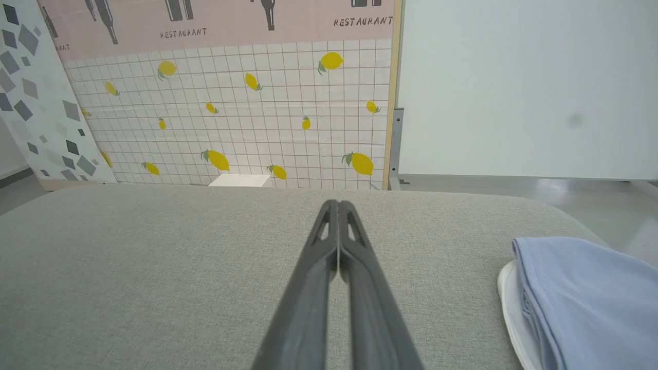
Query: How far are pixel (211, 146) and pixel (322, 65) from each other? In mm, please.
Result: Around 546 mm.
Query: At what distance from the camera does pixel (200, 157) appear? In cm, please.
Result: Around 105.0 cm.
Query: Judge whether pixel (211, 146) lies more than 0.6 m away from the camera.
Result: Yep.
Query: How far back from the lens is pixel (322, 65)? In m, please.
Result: Around 0.813 m.
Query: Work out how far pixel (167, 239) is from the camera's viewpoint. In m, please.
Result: Around 0.349 m.
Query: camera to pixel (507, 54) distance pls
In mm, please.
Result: Around 864 mm.
